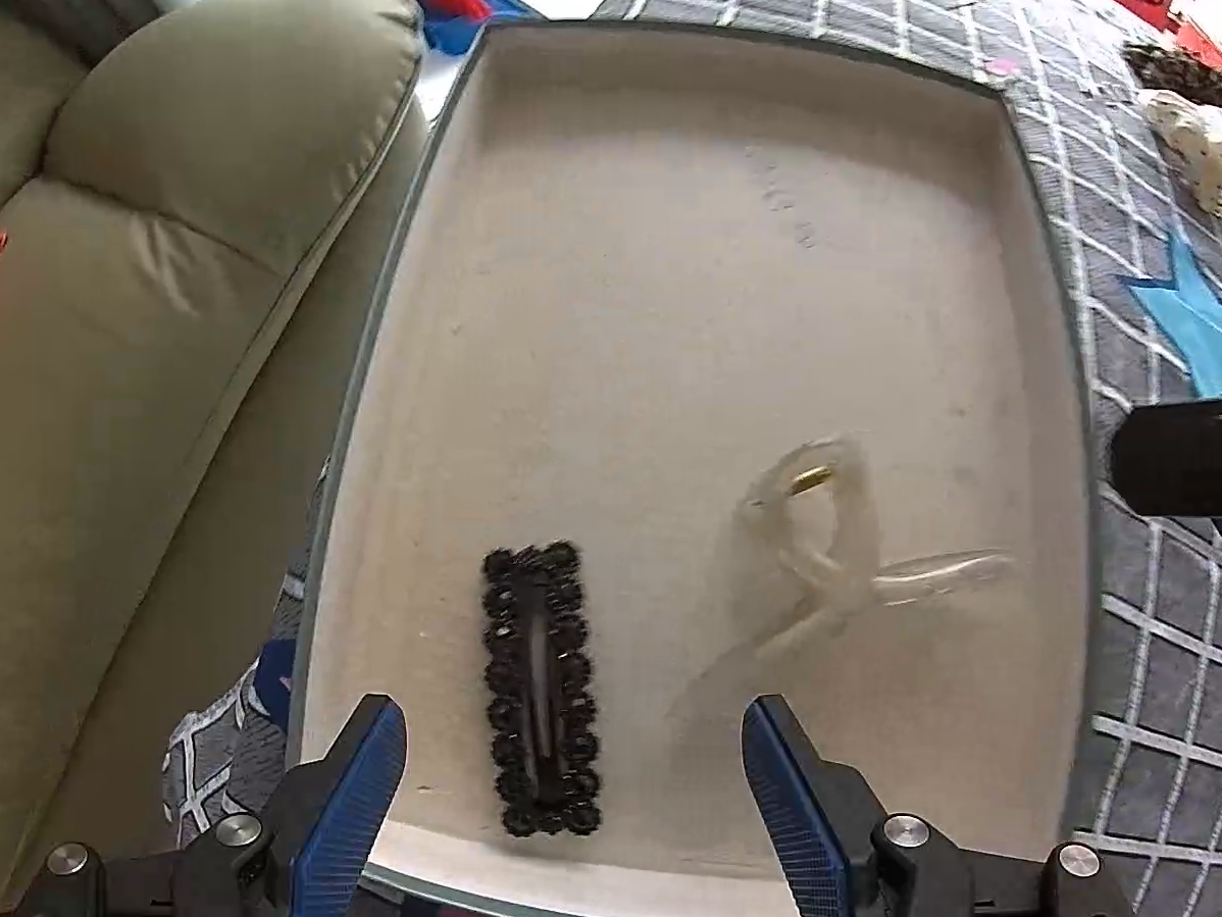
<question>Wider than 1.3 centimetres? I mean the black hair clip at pixel (541, 692).</question>
<answer>Yes.</answer>
<question>What's the span of the black hair clip at pixel (541, 692) along its longest direction? (in centimeters) Number only.</question>
<answer>8.0</answer>
<question>Give me the range from the camera to the beige sofa at pixel (88, 376). (in centimeters) Number only.</question>
<answer>32.0</answer>
<question>What depth does the camera see the cream tray at pixel (922, 100) at? (in centimeters) Number only.</question>
<answer>17.5</answer>
